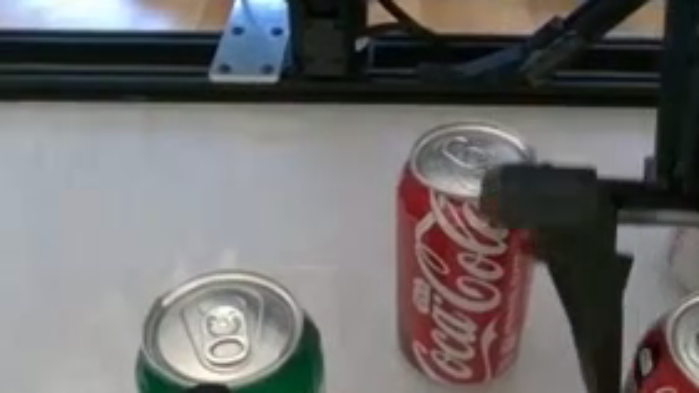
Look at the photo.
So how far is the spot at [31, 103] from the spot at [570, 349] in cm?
42.1 centimetres

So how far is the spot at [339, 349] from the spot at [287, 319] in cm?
15.0 centimetres

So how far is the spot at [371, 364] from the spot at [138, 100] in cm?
29.7 centimetres

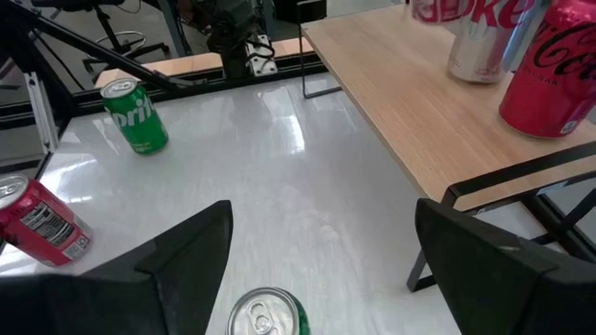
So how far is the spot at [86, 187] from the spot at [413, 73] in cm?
53.8 centimetres

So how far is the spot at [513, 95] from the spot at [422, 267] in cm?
18.8 centimetres

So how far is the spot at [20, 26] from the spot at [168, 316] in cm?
68.4 centimetres

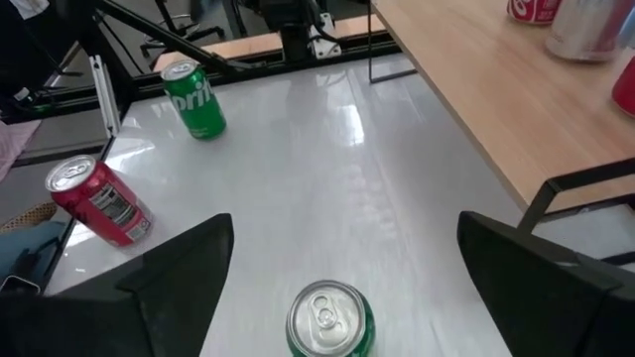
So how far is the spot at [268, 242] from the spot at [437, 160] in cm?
26.3 centimetres

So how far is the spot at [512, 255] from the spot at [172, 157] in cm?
55.6 centimetres

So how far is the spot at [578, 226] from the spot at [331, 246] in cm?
28.5 centimetres

